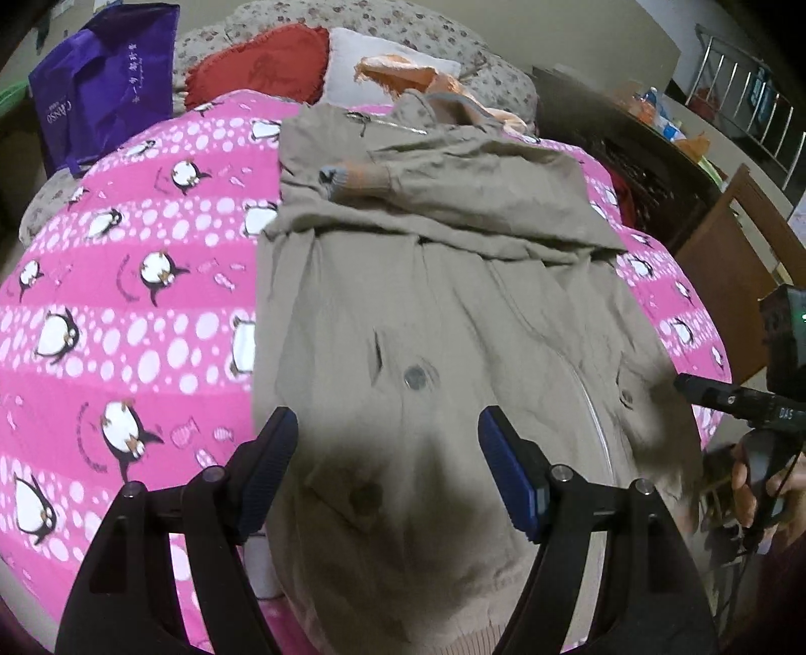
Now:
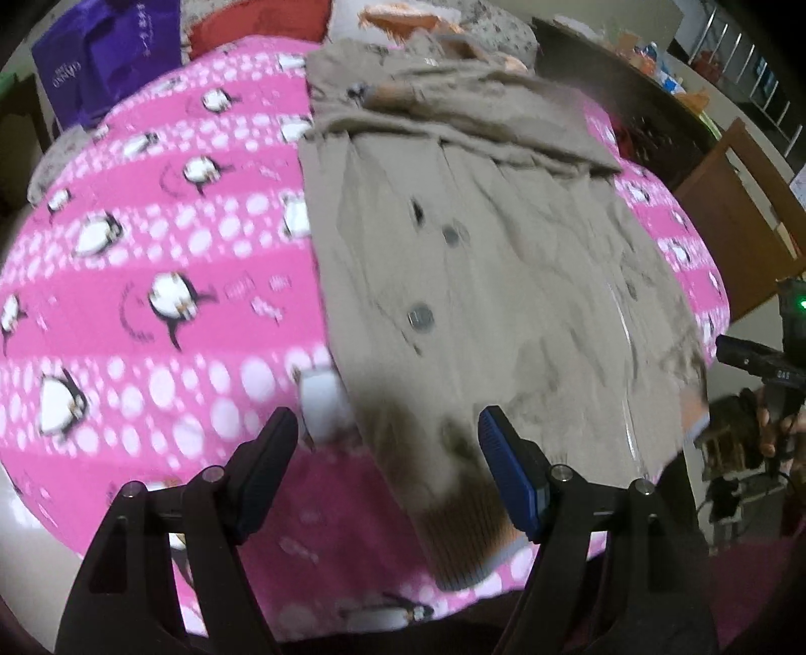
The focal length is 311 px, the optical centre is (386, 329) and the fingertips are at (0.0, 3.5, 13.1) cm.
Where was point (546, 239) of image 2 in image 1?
[532, 371]
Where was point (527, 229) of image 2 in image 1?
[511, 361]
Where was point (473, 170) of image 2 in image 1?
[455, 277]
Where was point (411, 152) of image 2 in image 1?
[383, 257]
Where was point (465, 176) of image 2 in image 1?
[445, 288]
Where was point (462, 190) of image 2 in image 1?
[438, 310]
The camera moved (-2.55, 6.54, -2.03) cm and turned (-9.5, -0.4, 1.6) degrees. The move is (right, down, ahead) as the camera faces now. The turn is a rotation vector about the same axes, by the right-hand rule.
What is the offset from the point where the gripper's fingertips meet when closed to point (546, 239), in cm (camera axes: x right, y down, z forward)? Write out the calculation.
Match in image 1: (532, 371)
Lens distortion: too large to triangulate
Depth by eye: about 22.0 cm
Right of the camera: about 12.9 cm
Down from the camera: about -7.3 cm
From the fingertips = (right, down, depth) - fingertips = (12.9, -7.3, 22.0) - (0.0, 3.5, 13.1) = (12.9, -10.8, 8.9) cm
Between the fingers? no
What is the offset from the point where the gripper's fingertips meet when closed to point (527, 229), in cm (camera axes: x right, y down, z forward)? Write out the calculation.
Match in image 1: (511, 361)
Lens distortion: too large to triangulate
Depth by eye: about 22.7 cm
Right of the camera: about 11.5 cm
Down from the camera: about -8.2 cm
From the fingertips = (right, down, depth) - fingertips = (11.5, -8.2, 22.7) - (0.0, 3.5, 13.1) = (11.5, -11.7, 9.6) cm
Between the fingers? no
